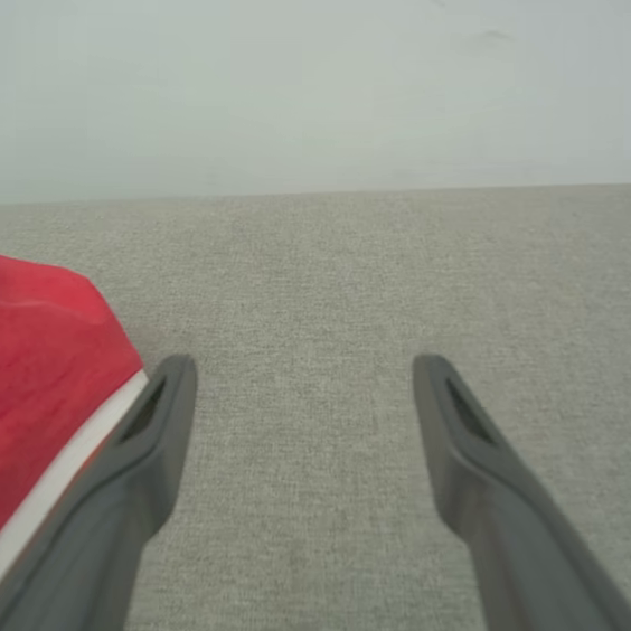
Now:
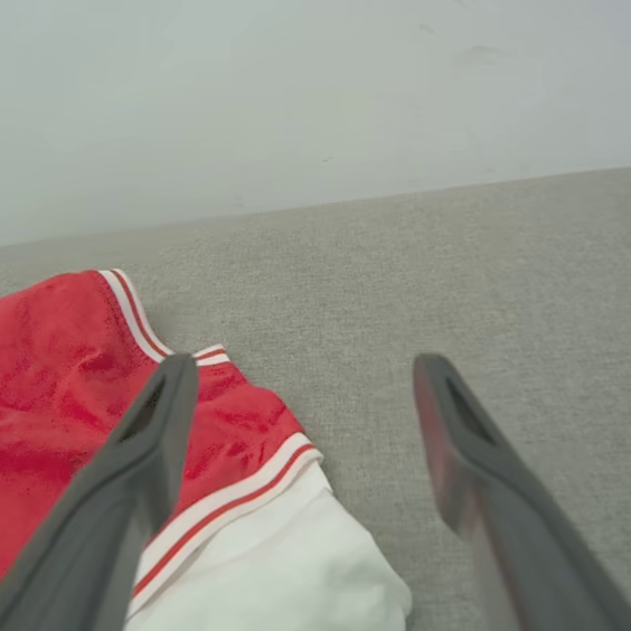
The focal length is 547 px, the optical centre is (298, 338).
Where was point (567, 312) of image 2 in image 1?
[589, 356]
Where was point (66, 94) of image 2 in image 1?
[22, 39]
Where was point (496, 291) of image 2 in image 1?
[505, 321]
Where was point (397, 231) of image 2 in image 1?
[390, 234]
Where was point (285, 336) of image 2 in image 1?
[249, 357]
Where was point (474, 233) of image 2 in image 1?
[480, 246]
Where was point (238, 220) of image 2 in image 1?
[208, 204]
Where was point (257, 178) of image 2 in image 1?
[235, 156]
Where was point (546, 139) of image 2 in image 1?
[554, 143]
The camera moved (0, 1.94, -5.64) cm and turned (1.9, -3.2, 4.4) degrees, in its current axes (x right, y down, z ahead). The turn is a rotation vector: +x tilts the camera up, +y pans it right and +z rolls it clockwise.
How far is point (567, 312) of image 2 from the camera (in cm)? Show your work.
Match in image 1: (589, 356)
Lens distortion: small
With the camera's turn undone = (589, 356) rotated by (-1.9, 3.2, -4.4) degrees = (631, 351)
Disparity in x = 631 - 567 = 64 px
Pixels from centre = 631 - 298 = 333 px
Depth = (focal length * move right - pixels from centre * move ahead) / disparity = (547 * 0 - 333 * (-5.64)) / 64 = (0 - (-1878.12)) / 64 = 1878.12 / 64 = 29.3 cm
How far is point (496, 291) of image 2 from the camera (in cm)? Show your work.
Match in image 1: (505, 321)
Lens distortion: small
With the camera's turn undone = (505, 321) rotated by (-1.9, 3.2, -4.4) degrees = (539, 322)
Disparity in x = 539 - 496 = 43 px
Pixels from centre = 539 - 298 = 241 px
Depth = (focal length * move right - pixels from centre * move ahead) / disparity = (547 * 0 - 241 * (-5.64)) / 43 = (0 - (-1359.24)) / 43 = 1359.24 / 43 = 31.6 cm
